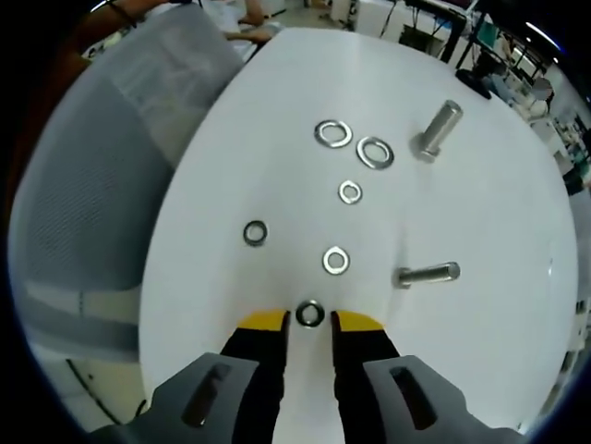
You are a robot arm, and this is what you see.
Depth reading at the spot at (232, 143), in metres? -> 0.165 metres.
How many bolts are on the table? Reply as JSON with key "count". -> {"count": 2}
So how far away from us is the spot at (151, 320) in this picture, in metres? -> 0.118 metres.
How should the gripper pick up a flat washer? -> Grip it gently by its outer edges, keeping the fingertips close to the table.
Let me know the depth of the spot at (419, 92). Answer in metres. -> 0.193 metres.
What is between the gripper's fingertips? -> A small metal ring
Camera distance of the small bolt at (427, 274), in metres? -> 0.089 metres.
